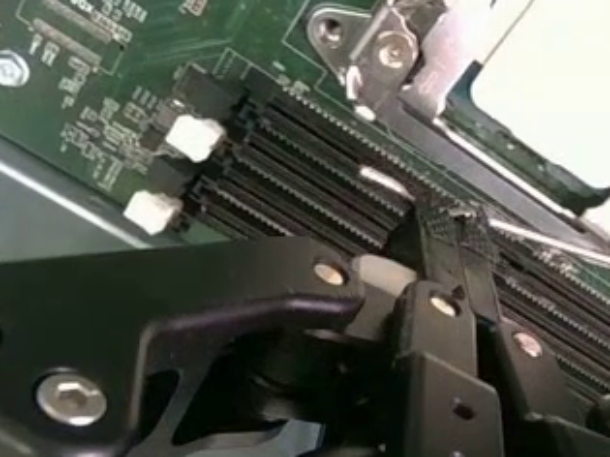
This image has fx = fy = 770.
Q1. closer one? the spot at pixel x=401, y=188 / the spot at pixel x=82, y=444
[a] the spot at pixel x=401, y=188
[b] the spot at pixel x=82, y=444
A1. b

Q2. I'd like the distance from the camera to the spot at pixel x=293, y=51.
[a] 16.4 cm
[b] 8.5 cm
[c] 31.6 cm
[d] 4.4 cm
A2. a

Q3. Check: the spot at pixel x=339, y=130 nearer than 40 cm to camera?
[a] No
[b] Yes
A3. b

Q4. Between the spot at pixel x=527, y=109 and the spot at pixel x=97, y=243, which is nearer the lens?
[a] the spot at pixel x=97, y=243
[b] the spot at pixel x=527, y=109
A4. b

